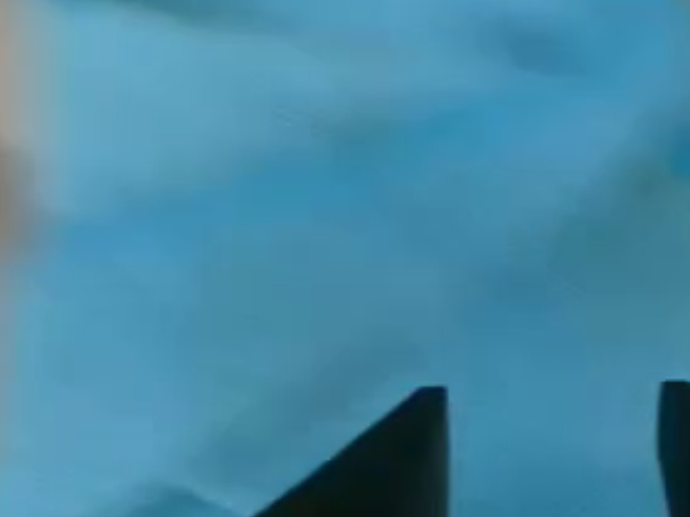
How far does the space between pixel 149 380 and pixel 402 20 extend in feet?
0.322

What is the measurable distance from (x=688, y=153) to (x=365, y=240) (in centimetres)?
7.1

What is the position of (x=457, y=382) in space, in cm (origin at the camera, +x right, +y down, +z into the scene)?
(2.5, 2.8, 17.6)

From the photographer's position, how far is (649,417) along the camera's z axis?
0.166m

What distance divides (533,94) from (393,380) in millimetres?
70

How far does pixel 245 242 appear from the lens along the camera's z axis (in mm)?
182

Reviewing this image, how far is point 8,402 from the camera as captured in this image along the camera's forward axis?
200mm

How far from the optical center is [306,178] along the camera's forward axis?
0.581ft

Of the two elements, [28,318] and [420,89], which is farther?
[28,318]

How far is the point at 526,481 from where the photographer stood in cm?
17.7

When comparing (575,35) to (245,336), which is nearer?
(575,35)

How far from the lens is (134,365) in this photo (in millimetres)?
190

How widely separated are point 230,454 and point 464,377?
0.058 meters

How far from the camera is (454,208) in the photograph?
0.169m

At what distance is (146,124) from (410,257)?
64 mm

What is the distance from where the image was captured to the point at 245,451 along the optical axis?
7.49 inches

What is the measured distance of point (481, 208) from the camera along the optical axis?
16.7cm

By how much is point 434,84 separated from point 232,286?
63mm

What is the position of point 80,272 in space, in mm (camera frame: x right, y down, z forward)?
(-58, 3, 190)

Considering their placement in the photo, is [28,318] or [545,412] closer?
[545,412]

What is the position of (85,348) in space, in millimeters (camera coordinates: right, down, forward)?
(-58, 21, 192)
